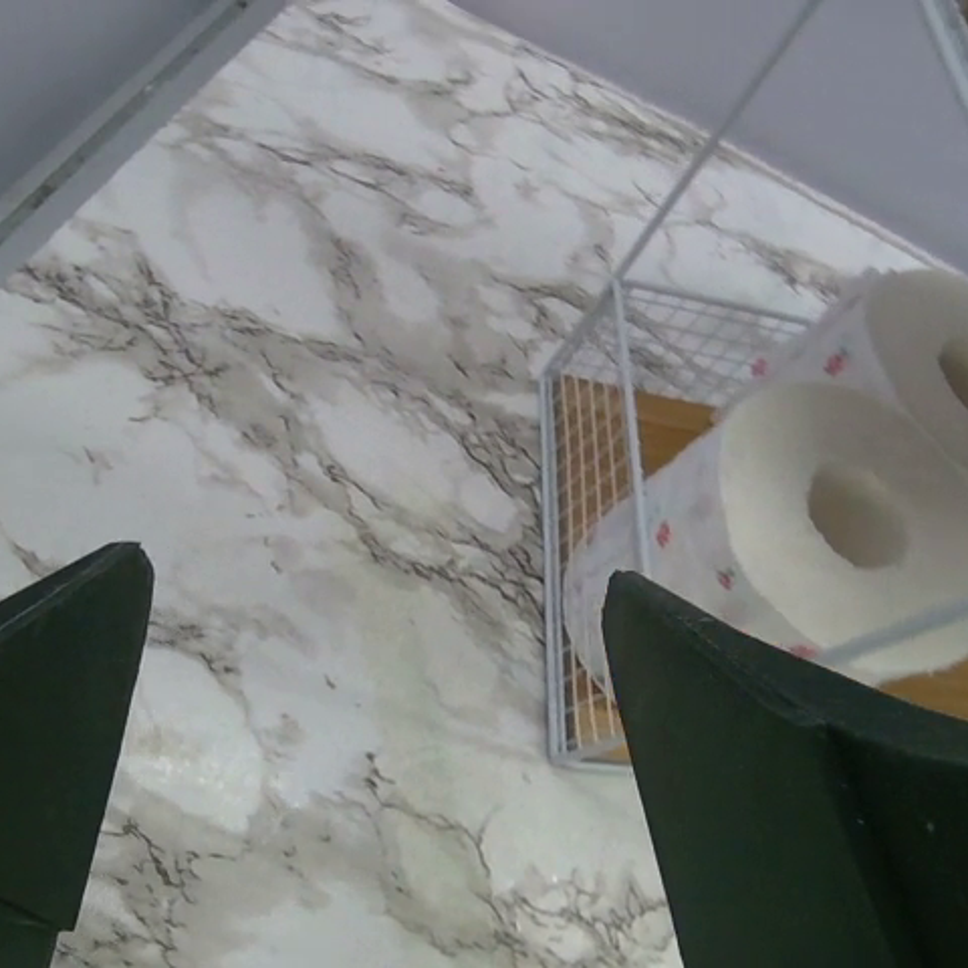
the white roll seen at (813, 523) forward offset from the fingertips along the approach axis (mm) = 80
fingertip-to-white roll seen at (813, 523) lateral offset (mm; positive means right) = 145
